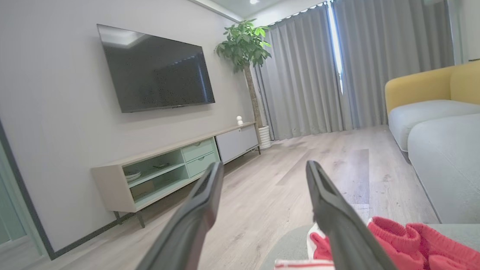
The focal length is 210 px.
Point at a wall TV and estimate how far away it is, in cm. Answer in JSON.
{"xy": [155, 68], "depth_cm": 204.2}
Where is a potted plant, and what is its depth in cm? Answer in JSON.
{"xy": [243, 42], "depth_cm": 297.0}
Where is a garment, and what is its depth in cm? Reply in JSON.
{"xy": [418, 263], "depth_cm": 21.4}
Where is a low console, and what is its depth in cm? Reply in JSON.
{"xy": [168, 167], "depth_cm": 188.3}
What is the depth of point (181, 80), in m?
2.321
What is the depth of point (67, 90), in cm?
149.9
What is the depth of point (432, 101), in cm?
200.0
